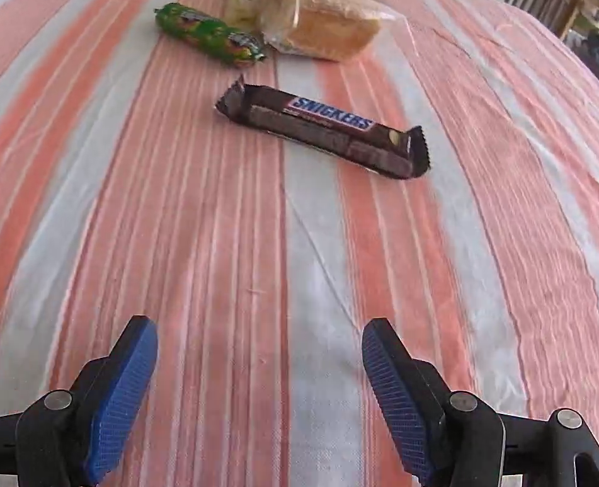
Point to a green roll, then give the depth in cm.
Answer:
(208,34), 21.3 cm

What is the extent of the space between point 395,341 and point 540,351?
4.05 inches

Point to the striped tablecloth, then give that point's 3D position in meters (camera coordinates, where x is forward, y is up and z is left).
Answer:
(72, 184), at (0.151, 0.026, 0.101)

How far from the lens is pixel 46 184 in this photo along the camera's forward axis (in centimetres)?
14.7

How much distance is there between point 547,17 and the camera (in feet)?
4.683

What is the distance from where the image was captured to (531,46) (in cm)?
40.3

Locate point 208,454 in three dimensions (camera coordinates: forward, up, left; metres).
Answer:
(0.108, -0.068, 0.027)

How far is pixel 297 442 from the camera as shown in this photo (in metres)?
0.116

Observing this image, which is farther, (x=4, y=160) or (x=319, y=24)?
(x=319, y=24)

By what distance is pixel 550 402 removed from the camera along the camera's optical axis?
0.139m

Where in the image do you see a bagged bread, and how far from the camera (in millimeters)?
[315, 17], 205 millimeters

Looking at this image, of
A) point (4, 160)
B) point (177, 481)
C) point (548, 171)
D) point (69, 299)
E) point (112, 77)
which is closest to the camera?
point (177, 481)

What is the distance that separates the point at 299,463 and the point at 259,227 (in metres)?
0.093

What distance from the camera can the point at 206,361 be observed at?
0.125 metres

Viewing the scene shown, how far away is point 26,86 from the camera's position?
18.0 centimetres

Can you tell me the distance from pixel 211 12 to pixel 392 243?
0.230 m

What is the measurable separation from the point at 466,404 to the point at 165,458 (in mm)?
89

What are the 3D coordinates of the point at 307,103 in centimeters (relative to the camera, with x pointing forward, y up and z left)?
(18.5, 7.0, -0.5)

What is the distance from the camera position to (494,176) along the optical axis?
0.705ft

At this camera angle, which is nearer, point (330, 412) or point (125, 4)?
point (330, 412)
